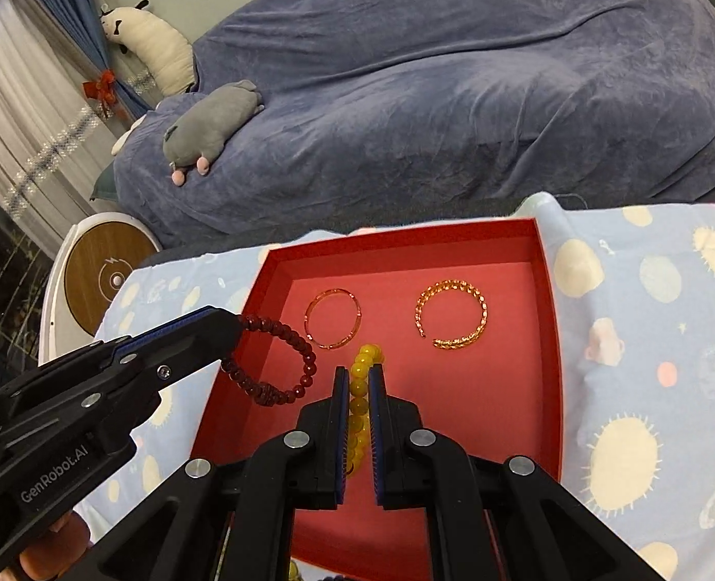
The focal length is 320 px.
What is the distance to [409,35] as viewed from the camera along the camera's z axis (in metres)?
0.762

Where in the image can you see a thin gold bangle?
(333, 319)

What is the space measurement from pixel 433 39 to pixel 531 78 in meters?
0.409

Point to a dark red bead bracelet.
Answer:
[275,364]

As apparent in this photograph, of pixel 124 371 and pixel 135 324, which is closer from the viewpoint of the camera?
pixel 124 371

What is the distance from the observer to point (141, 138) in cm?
94.9

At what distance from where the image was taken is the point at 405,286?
0.898 ft

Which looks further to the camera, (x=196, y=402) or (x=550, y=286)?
(x=196, y=402)

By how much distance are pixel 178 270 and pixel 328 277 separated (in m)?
0.310

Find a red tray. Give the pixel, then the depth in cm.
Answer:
[548,364], 16.8 cm

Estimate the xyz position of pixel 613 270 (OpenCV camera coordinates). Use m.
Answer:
(0.209, -0.018, 0.199)

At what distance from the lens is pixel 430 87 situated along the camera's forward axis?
2.057 feet

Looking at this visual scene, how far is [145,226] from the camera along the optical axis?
105.9cm

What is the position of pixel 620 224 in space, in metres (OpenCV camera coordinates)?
(0.247, -0.064, 0.220)

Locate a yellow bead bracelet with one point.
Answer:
[360, 390]

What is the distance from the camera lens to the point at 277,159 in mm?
786

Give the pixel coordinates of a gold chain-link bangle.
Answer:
[454, 313]

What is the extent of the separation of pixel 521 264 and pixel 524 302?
37 millimetres

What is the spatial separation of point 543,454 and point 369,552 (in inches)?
4.97

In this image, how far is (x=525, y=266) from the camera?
237mm

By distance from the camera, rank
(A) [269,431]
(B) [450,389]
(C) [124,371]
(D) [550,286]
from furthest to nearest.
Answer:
(A) [269,431]
(B) [450,389]
(D) [550,286]
(C) [124,371]

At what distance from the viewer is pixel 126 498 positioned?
0.241m
